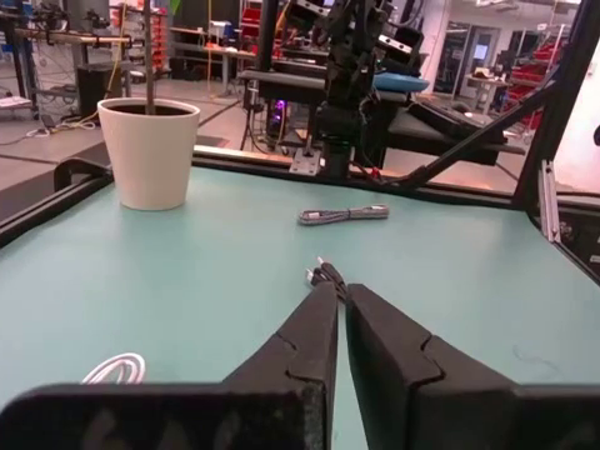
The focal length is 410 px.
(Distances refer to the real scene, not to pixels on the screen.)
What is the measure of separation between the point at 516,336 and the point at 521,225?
0.306 meters

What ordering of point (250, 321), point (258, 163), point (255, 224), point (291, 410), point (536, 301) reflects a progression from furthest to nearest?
point (258, 163)
point (255, 224)
point (536, 301)
point (250, 321)
point (291, 410)

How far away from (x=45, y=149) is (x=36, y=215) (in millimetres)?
3480

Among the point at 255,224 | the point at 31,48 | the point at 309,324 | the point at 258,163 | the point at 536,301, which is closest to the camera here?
the point at 309,324

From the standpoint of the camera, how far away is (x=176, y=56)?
4.836 m

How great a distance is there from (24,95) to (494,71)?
521.5cm

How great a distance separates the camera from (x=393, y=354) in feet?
0.219

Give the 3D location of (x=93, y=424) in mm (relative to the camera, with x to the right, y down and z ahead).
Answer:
(-18, 18, 35)

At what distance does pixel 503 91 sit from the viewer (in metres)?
4.537

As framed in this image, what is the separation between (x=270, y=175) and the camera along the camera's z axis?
2.468ft

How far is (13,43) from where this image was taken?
419.2cm

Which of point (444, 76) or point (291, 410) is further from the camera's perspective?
point (444, 76)

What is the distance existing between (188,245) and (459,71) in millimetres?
5058

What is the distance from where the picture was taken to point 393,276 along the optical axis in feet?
1.574

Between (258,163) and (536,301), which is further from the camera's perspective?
(258,163)

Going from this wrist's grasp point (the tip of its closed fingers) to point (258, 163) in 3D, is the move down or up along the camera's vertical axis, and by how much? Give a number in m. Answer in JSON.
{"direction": "up", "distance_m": 0.139}

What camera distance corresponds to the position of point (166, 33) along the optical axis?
470.0cm

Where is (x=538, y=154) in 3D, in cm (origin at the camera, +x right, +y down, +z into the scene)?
(42.6, -12.6, 71.4)

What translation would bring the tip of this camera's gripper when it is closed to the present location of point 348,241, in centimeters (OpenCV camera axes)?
(5.3, 0.3, 43.3)

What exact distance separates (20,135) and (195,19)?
226.3 centimetres

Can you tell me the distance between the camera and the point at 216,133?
3.146m

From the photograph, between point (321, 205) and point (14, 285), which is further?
point (321, 205)

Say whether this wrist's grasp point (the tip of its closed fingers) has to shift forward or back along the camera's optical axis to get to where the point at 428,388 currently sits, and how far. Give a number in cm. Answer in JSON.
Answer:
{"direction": "back", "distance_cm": 5.3}

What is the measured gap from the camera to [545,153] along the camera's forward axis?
0.708m

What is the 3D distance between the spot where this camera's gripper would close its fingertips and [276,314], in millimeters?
289

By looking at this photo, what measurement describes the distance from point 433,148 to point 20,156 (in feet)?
10.987

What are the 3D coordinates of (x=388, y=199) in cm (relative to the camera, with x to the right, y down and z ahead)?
(15.0, -4.3, 68.6)
